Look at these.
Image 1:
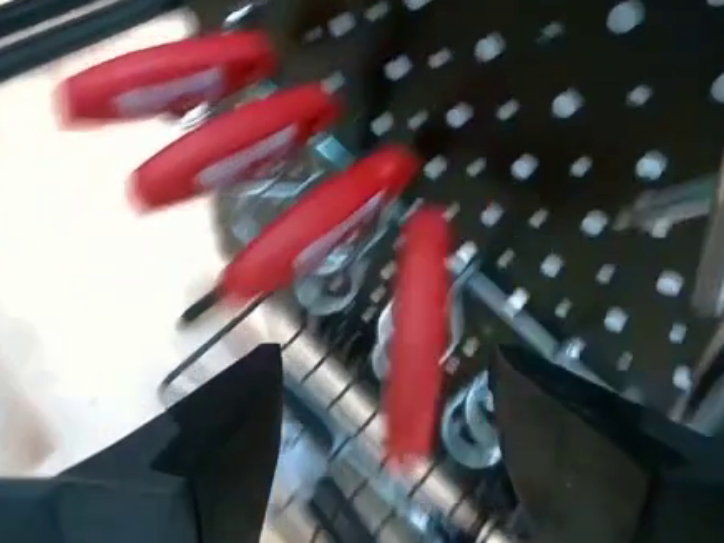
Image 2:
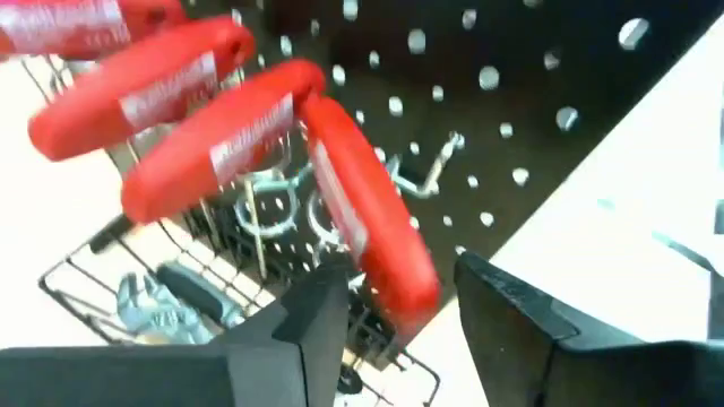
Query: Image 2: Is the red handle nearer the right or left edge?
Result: Left
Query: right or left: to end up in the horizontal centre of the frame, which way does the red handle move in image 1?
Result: Right
